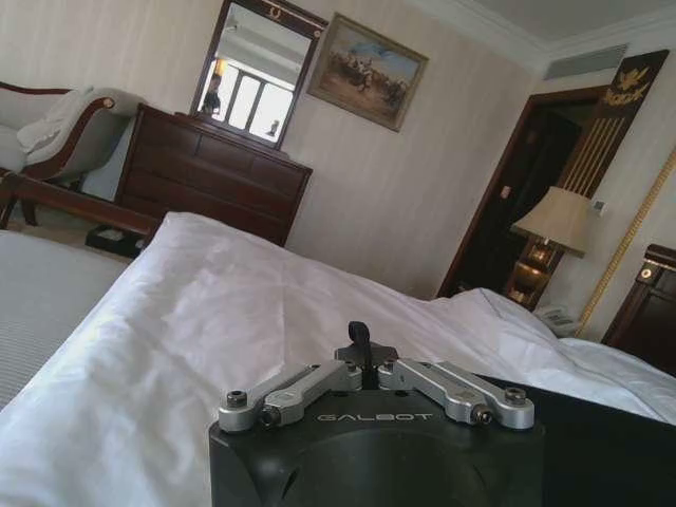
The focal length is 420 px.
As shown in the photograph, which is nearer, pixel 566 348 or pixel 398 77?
pixel 566 348

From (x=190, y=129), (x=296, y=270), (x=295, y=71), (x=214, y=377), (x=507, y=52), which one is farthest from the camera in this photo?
(x=507, y=52)

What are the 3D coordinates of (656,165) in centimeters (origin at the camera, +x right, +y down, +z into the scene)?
(169.0, -50.4, 221.5)

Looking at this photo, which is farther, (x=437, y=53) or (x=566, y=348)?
(x=437, y=53)

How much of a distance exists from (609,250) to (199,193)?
2526 mm

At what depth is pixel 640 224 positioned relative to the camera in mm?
2191

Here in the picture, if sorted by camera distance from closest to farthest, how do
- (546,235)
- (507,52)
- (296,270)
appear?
(296,270)
(546,235)
(507,52)

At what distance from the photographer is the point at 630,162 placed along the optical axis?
7.782 ft

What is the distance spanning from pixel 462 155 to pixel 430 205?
1.627 feet

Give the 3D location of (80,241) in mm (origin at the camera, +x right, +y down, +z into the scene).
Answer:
(-1582, -109, 2518)

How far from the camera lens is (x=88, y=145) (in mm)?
2458

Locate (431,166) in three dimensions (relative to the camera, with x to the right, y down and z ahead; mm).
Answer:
(773, -792, 3548)

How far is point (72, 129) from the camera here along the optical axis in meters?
2.308

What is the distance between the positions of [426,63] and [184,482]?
3470 millimetres

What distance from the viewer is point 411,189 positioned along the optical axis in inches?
140.71

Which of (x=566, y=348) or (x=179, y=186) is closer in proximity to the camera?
(x=566, y=348)

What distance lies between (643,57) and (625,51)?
22.0 centimetres

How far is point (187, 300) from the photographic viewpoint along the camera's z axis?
0.846 meters

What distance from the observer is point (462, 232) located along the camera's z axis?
3.778 meters

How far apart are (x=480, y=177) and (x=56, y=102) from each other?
3.275m

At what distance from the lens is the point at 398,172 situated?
138.22 inches

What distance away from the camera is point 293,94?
3122mm

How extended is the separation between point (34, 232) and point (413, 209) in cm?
272.0
